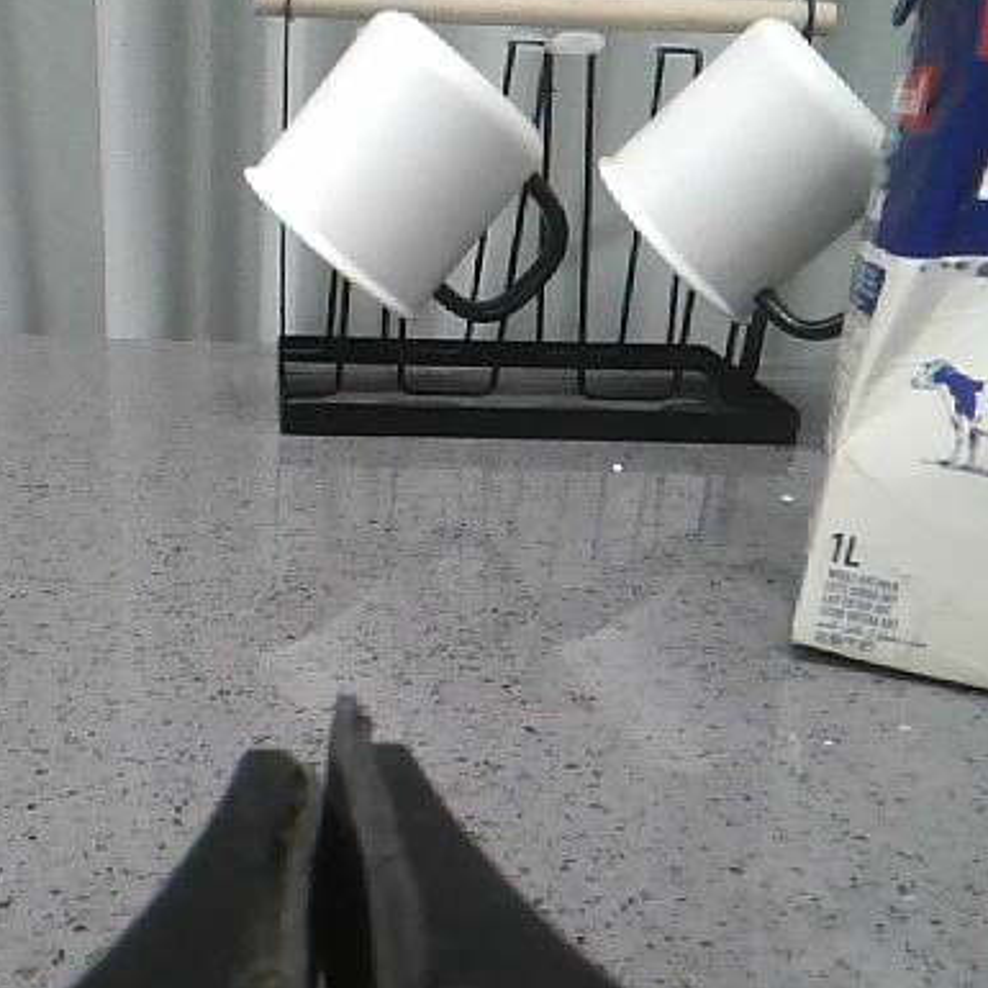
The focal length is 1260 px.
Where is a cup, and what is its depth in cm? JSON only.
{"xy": [745, 175], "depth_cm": 48.4}
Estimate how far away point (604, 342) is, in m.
0.676
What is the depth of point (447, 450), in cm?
52.7
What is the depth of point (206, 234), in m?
0.697
